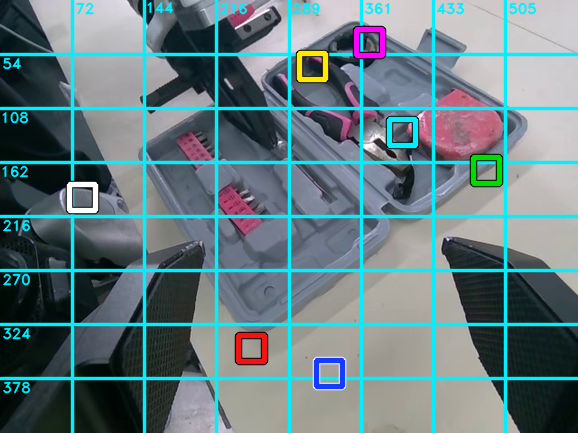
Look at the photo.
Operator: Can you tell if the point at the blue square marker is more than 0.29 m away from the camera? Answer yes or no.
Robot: No.
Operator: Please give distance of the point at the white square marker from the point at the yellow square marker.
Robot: 0.304 m.
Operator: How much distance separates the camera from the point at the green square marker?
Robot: 0.266 m.
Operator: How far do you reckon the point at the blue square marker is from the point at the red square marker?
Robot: 0.052 m.
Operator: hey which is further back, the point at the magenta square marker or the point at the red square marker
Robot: The point at the magenta square marker.
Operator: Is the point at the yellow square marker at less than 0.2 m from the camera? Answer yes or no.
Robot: No.
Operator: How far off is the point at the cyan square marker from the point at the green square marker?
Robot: 0.069 m.
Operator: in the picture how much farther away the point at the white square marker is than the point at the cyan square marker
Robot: 0.133 m.
